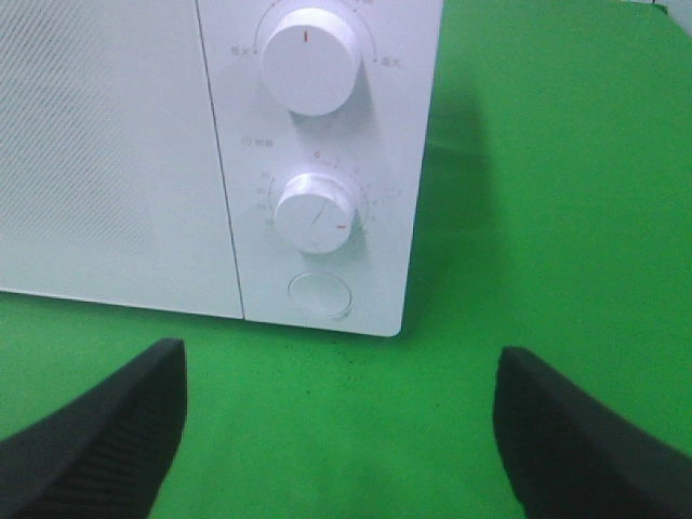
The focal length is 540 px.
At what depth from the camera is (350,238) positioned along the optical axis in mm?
269

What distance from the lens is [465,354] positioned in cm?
32.7

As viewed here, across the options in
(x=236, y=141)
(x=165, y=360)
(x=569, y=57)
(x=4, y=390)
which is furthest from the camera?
(x=569, y=57)

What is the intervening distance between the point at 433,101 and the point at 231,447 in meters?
0.430

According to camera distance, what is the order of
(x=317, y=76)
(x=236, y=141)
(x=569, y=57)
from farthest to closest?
(x=569, y=57) > (x=236, y=141) > (x=317, y=76)

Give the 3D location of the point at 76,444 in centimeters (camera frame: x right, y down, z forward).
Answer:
(-3.6, 2.7, 7.2)

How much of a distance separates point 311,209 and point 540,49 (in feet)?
1.927

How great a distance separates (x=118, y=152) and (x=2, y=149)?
58mm

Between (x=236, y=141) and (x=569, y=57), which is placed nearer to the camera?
(x=236, y=141)

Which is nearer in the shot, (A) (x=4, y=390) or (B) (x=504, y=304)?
(A) (x=4, y=390)

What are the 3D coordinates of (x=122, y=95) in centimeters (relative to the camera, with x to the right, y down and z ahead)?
(-9.8, -6.3, 23.9)

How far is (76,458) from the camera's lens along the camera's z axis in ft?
0.225

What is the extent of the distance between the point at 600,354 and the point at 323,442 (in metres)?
0.179

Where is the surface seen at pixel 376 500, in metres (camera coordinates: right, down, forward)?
(0.014, 0.124, 0.258)

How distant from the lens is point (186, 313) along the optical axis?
34.0cm

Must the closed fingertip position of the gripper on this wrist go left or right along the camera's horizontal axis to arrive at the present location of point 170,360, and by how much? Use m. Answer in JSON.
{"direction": "left", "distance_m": 0.034}

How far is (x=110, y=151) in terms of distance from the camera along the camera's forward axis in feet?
0.845

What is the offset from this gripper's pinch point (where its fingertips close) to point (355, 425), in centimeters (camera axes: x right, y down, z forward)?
(0.4, 6.7, 16.7)

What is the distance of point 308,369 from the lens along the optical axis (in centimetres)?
31.4

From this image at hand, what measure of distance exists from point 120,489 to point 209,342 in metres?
0.247

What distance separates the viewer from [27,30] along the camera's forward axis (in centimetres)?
22.4

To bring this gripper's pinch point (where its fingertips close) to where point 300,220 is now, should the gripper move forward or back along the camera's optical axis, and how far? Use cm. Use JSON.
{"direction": "forward", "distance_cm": 12.7}

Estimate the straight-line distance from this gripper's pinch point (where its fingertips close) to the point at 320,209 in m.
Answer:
0.131

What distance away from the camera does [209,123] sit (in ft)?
0.790

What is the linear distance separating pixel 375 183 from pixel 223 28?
91mm

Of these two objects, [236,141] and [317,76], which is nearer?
[317,76]

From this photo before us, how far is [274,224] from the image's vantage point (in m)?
0.252
